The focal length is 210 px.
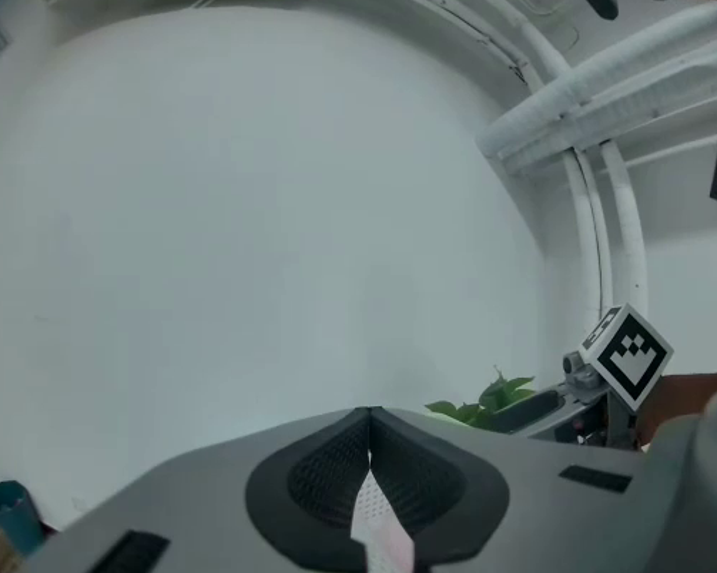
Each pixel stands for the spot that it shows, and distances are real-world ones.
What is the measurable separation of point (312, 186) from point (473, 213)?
628 millimetres

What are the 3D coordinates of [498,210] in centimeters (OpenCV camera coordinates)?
(63.0, -35.7, 85.2)

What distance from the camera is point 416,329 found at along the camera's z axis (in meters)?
0.640

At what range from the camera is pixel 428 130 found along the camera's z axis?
760 millimetres

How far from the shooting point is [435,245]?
27.43 inches

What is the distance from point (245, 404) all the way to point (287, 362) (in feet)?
0.497

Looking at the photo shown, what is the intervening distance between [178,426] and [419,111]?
1357 millimetres

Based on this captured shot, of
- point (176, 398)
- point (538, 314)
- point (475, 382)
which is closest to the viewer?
point (176, 398)

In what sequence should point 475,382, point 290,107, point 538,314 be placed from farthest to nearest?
1. point 538,314
2. point 475,382
3. point 290,107

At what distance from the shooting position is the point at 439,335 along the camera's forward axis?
668 mm

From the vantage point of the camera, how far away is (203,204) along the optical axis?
0.474 m

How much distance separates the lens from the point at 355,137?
64.1 centimetres

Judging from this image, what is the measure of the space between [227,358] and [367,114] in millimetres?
890

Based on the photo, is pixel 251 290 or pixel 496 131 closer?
pixel 251 290

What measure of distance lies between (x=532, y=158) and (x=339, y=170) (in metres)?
0.957

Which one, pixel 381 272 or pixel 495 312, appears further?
pixel 495 312

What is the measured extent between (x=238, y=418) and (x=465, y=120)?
1.491 m

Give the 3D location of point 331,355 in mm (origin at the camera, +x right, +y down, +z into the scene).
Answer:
(-72, 182, 545)

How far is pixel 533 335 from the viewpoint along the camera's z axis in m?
0.873

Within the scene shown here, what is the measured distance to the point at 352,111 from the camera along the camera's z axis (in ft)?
2.134

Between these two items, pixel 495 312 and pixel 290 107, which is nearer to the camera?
pixel 290 107

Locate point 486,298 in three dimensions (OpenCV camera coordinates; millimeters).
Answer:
(501, 42, 762)

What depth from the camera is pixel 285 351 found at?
50.8 centimetres
